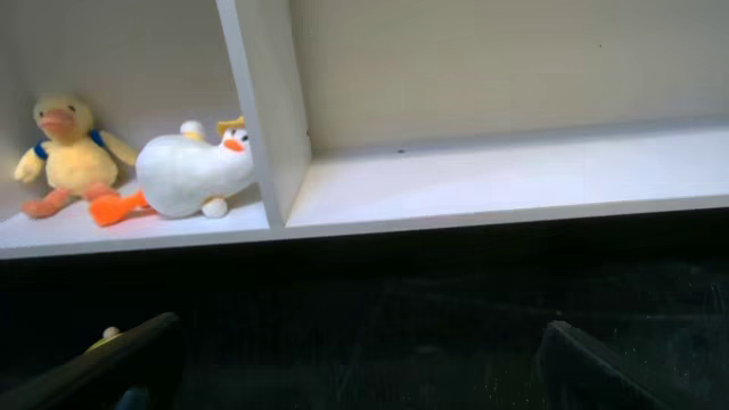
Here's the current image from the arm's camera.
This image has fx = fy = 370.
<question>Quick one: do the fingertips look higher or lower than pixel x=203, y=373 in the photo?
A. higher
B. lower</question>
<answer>A</answer>
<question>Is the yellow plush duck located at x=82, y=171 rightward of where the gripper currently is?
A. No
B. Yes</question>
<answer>A</answer>
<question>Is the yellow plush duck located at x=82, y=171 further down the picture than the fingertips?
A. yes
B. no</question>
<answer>B</answer>
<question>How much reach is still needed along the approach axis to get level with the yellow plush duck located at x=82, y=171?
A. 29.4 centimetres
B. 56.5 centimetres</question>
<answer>A</answer>
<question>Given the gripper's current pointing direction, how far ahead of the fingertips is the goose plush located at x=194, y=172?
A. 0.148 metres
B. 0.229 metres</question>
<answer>B</answer>
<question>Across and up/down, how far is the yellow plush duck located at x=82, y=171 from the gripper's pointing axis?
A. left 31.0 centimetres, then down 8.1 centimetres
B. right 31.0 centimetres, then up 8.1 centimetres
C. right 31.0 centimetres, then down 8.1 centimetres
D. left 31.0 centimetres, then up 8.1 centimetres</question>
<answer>A</answer>
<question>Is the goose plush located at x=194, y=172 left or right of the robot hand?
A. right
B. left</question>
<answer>B</answer>
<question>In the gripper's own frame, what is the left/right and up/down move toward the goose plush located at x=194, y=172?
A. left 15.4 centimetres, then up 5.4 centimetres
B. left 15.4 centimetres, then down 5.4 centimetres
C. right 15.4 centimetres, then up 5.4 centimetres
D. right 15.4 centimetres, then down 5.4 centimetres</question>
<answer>B</answer>
